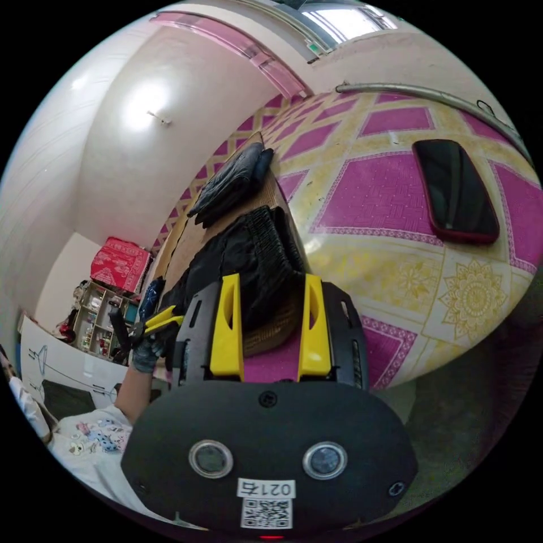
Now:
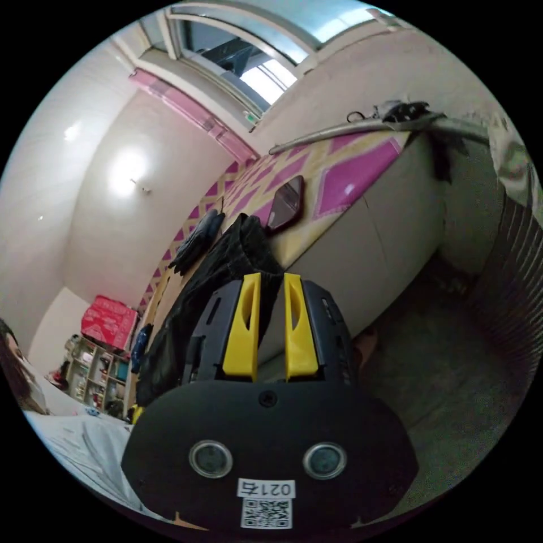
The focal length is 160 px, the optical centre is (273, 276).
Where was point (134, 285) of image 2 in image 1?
[148, 226]
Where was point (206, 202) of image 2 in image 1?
[237, 137]
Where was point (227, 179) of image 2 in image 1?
[266, 113]
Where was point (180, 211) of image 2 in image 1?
[206, 148]
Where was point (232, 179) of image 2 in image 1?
[273, 114]
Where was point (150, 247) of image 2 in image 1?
[167, 185]
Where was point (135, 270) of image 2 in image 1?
[150, 210]
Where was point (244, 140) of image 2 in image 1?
[296, 73]
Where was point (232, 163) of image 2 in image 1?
[275, 96]
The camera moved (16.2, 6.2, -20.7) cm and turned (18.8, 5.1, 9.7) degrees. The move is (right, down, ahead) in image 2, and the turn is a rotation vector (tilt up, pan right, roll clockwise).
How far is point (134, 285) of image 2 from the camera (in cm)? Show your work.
Match in image 1: (148, 226)
Lens distortion: too large to triangulate
Estimated depth ≈ 227.9 cm
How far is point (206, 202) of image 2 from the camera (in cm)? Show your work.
Match in image 1: (237, 137)
Lens distortion: too large to triangulate
Estimated depth ≈ 197.2 cm
